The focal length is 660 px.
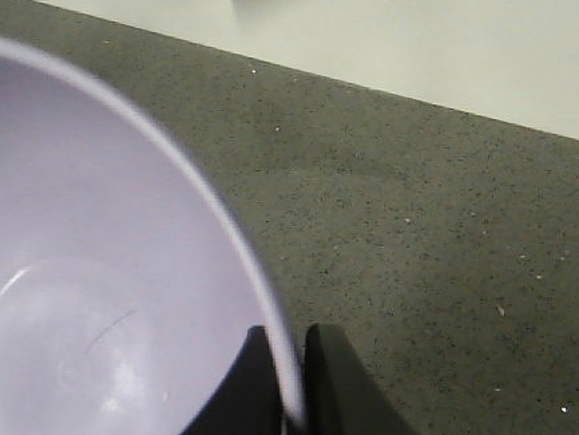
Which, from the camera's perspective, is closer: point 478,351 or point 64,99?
point 64,99

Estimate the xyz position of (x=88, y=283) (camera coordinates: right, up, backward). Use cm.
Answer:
(-4.8, -1.6, -15.8)

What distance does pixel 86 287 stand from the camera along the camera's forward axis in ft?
0.518

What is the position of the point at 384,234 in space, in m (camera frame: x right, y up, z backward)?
(0.074, -0.014, -0.517)

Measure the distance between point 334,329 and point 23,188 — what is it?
3.15 inches

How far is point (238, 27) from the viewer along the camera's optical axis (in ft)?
2.173

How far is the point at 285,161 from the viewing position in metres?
0.580

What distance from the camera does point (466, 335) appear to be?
0.454 m

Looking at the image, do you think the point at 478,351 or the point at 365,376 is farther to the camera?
the point at 478,351

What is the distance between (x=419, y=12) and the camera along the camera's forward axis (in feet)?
1.802

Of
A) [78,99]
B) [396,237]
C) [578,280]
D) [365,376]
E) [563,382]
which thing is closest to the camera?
[365,376]

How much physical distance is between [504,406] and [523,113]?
0.267 metres

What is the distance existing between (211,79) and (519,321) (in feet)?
1.246

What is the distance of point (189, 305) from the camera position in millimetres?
147

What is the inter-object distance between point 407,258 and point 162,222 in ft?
1.235

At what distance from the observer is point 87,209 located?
15.0cm

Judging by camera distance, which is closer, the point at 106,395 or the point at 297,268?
the point at 106,395

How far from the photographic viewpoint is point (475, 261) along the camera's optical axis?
49.2 centimetres

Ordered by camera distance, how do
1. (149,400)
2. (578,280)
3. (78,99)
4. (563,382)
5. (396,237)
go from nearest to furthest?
(78,99)
(149,400)
(563,382)
(578,280)
(396,237)

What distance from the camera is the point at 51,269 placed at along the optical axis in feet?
0.523

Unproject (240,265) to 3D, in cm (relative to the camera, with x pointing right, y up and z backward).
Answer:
(-1.0, -1.0, -13.3)

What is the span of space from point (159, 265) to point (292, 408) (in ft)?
0.213
